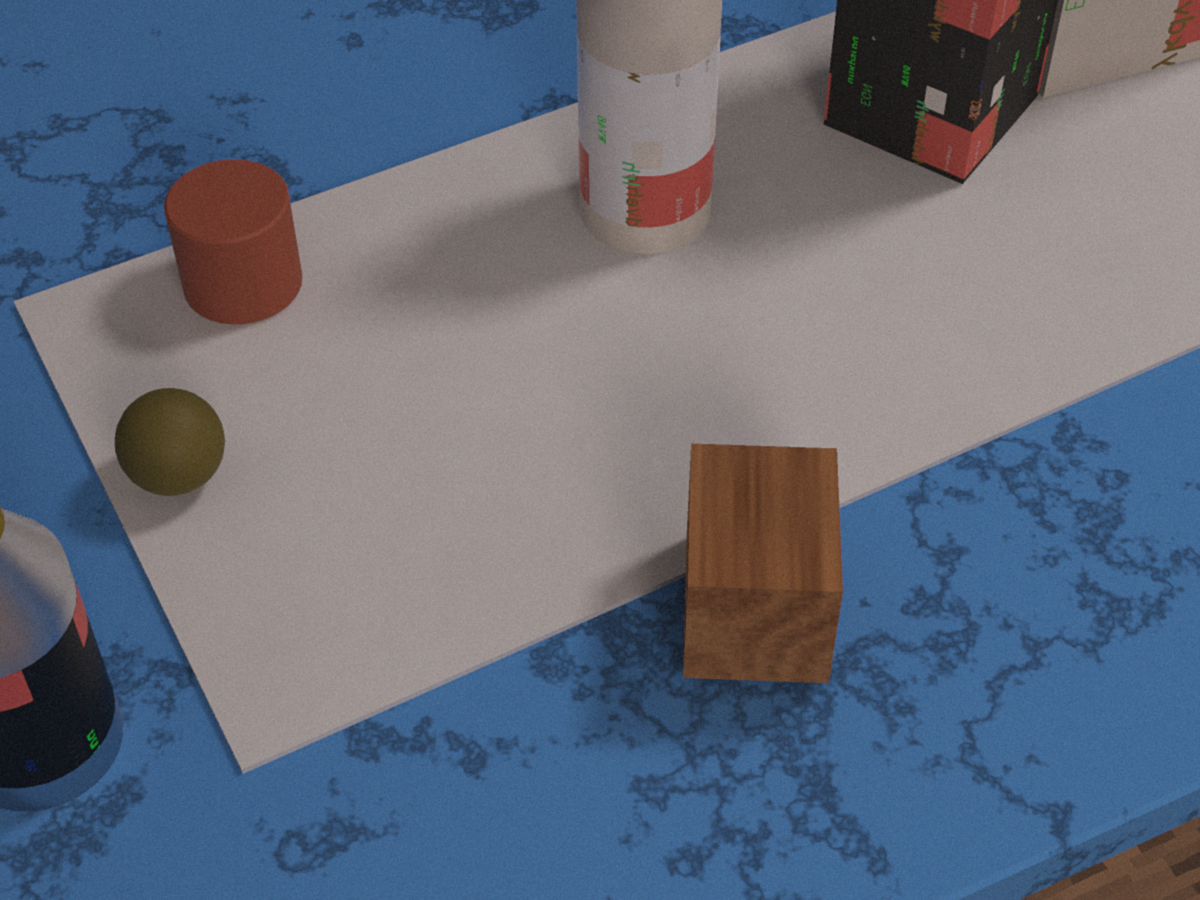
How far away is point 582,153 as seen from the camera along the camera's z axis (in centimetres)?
79.1

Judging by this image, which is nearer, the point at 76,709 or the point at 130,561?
the point at 76,709

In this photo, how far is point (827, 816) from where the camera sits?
2.105 feet

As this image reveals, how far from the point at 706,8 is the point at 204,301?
229 mm

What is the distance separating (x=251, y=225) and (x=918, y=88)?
0.926 feet

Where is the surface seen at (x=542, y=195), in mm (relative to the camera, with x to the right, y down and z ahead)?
(-25, -109, 832)

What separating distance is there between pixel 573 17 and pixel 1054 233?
25.3 centimetres

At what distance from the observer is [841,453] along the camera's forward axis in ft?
2.424

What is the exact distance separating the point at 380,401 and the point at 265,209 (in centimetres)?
8.7

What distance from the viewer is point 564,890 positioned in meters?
0.625

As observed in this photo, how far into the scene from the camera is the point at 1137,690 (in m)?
0.673

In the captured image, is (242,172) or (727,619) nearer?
(727,619)

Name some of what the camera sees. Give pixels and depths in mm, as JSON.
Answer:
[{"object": "cylinder", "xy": [234, 241], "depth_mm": 748}]

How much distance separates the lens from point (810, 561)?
0.639 m

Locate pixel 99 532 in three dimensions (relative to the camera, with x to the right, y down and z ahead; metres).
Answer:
(-0.185, 0.030, 0.719)

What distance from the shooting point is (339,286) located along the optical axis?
79.7cm

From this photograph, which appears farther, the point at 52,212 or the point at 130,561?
the point at 52,212

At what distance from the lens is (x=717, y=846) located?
0.635 meters
